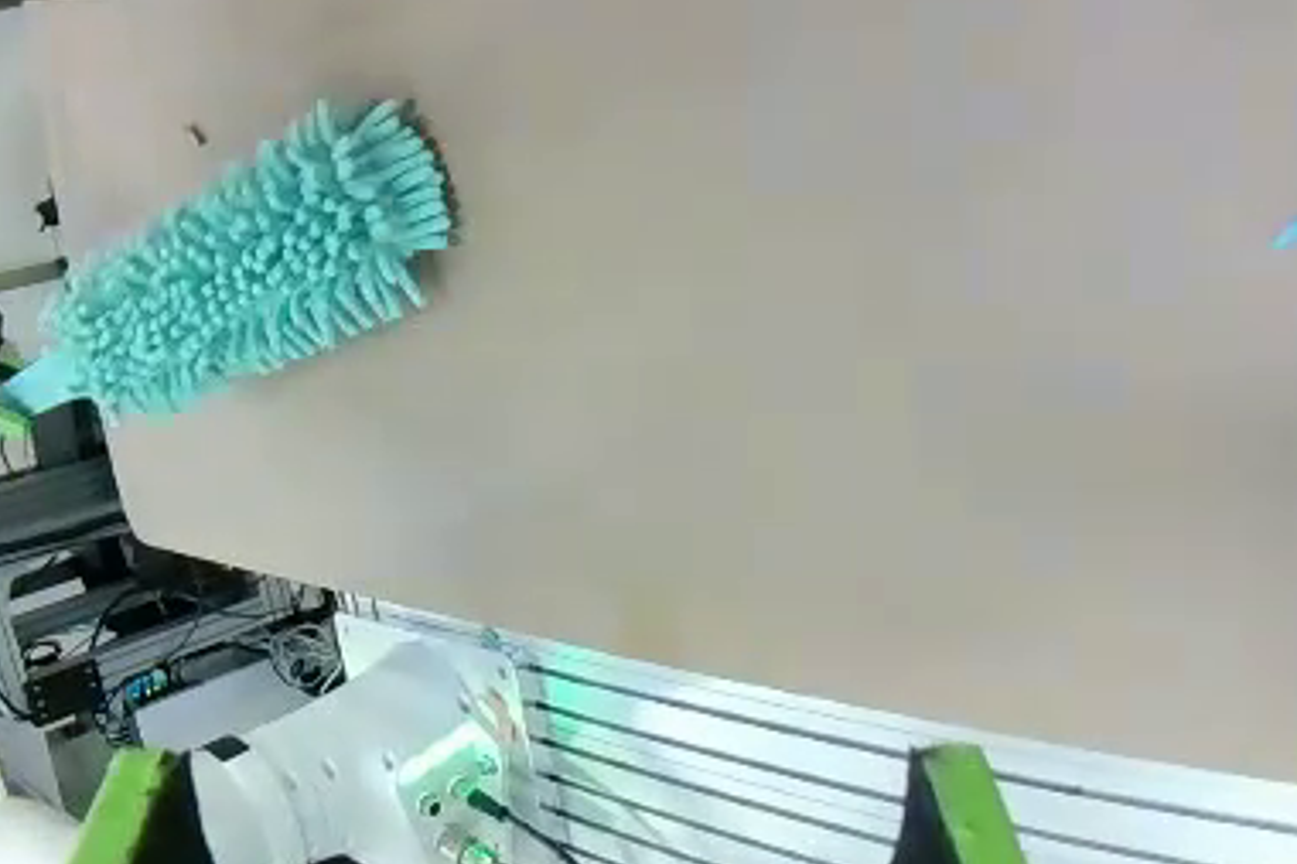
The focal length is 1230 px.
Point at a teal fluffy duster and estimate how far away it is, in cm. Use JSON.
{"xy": [291, 257], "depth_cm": 63.1}
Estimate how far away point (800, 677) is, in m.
0.49
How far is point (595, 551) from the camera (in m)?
0.57
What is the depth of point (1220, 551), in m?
0.35
